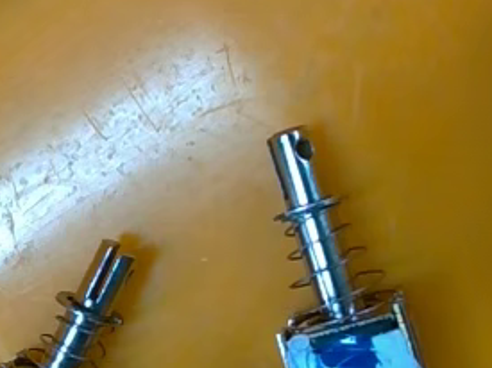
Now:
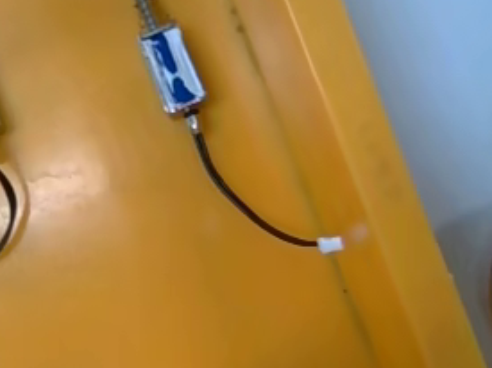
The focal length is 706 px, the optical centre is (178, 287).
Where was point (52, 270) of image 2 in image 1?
out of view
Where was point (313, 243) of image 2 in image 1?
out of view
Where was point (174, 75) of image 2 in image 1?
out of view
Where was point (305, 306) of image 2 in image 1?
out of view
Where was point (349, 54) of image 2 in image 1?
out of view
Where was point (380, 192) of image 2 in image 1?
out of view
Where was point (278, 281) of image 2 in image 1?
out of view
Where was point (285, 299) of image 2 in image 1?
out of view
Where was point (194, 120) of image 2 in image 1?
out of view
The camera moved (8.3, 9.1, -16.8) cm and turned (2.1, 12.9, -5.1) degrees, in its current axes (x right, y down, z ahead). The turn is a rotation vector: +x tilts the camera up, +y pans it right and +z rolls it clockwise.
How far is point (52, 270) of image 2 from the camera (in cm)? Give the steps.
In image 1: out of view, so can't triangulate
Depth by eye ~ 27.2 cm
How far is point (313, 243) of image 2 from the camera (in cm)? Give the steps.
In image 1: out of view, so can't triangulate
Depth by eye ~ 26.6 cm
